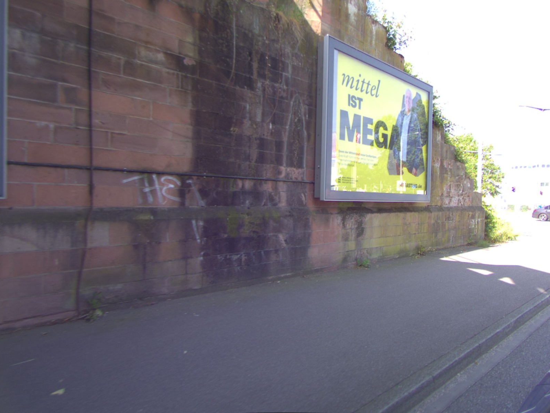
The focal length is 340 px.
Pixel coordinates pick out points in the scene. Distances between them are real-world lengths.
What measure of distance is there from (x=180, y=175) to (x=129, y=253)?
1162 millimetres

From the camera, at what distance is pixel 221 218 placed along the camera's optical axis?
195 inches

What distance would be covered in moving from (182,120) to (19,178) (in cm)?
194

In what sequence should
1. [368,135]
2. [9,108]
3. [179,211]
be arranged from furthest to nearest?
1. [368,135]
2. [179,211]
3. [9,108]

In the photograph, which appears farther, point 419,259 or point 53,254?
point 419,259

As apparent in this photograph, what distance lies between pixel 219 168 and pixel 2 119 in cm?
249

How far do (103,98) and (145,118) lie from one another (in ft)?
1.62

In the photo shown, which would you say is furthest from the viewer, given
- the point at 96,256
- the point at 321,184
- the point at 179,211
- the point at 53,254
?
the point at 321,184

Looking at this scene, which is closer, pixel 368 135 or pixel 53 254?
pixel 53 254

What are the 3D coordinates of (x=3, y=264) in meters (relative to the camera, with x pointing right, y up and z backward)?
(-2.66, -0.55, -3.43)

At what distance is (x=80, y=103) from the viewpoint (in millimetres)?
3863

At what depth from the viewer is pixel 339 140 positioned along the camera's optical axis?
6.23 metres

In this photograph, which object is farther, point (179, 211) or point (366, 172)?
point (366, 172)

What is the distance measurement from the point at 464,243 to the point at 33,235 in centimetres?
1066

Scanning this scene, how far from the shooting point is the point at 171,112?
4524mm

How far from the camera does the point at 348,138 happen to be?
6.39 m

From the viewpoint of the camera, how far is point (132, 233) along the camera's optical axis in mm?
4165

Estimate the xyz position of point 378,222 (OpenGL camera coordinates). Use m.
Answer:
(2.28, -0.34, -7.44)

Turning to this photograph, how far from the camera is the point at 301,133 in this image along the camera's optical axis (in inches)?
237

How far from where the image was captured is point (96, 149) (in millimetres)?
3981

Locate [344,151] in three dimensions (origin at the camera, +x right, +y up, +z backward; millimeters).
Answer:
(1308, 980, -6345)

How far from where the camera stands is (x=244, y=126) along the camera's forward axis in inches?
208

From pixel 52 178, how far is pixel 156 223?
1.20 metres
